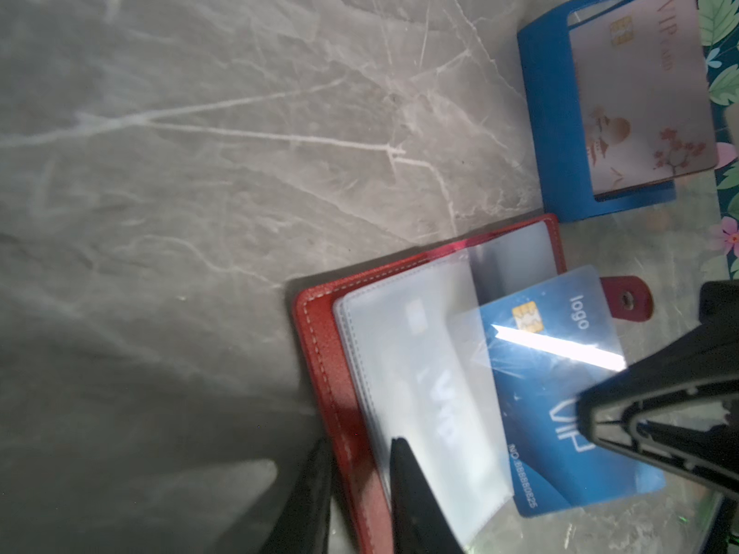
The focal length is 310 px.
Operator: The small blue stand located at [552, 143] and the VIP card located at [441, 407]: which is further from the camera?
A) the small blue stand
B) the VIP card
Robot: A
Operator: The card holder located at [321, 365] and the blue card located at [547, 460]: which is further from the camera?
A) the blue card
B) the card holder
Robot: A
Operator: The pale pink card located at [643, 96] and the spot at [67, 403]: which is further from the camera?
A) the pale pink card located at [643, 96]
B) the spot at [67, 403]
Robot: A
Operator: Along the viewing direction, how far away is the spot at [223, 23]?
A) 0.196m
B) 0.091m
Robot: B
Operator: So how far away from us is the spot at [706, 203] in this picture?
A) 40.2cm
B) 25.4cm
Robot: A
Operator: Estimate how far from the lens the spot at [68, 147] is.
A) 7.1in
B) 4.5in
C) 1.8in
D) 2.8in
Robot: D
